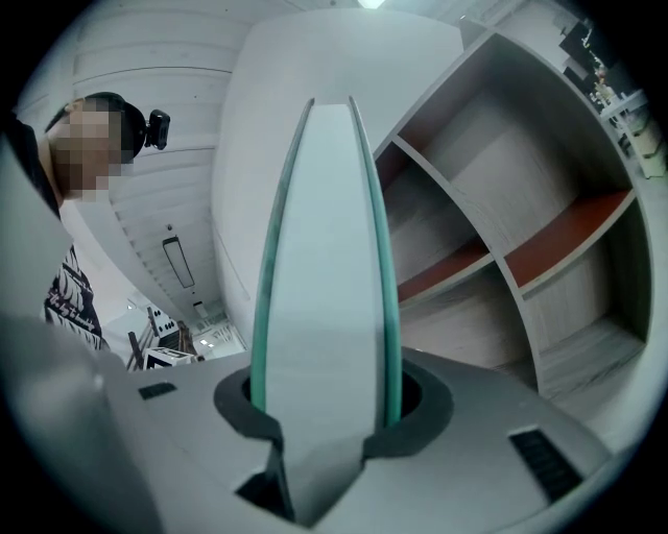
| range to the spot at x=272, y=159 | 0.55m |
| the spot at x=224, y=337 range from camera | 4.10m |
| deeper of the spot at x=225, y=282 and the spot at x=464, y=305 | the spot at x=225, y=282 |
